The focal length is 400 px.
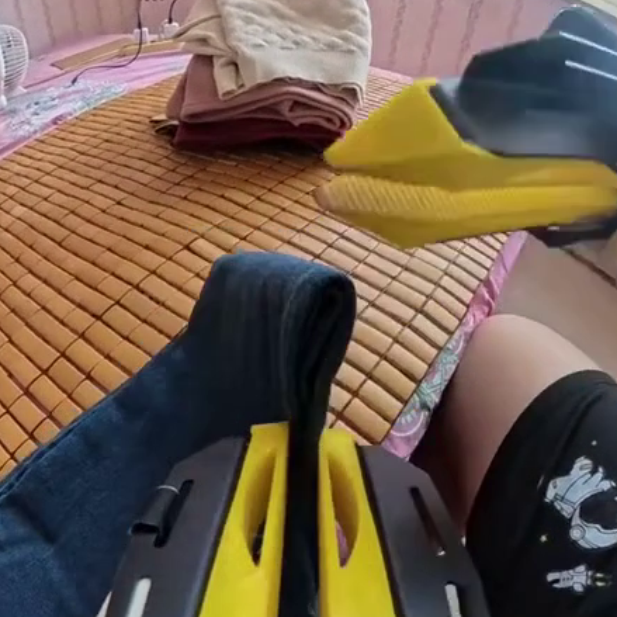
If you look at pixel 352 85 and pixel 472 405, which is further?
pixel 352 85

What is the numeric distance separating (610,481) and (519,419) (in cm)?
9.4

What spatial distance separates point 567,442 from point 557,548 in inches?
3.10

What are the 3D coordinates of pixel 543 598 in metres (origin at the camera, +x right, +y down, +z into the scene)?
(0.148, 0.164, 0.169)

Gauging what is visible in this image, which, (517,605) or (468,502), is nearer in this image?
(517,605)

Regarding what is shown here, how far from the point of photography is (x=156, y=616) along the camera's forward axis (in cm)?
5.2

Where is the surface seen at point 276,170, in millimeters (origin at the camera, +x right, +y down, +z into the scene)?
(-44, -197, 559)

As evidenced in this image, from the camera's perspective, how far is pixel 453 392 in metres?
0.374

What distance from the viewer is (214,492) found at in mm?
84

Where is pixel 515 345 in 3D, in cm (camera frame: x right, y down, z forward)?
(19.8, 2.6, 35.1)

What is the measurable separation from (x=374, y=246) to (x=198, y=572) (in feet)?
1.368

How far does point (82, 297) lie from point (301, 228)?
25.4cm

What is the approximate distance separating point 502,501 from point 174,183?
54.4cm

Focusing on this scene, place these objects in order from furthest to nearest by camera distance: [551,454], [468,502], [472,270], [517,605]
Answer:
[472,270]
[468,502]
[551,454]
[517,605]

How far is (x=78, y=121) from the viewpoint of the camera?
72.9cm

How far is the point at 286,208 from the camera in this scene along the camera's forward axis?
0.494m

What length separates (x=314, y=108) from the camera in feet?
1.687

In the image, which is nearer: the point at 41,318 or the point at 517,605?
the point at 517,605

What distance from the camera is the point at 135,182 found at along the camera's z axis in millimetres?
548

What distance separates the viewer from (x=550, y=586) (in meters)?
0.170

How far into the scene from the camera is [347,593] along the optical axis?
61 mm

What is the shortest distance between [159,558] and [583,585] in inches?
9.19

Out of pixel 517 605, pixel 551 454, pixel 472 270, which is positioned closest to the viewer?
pixel 517 605
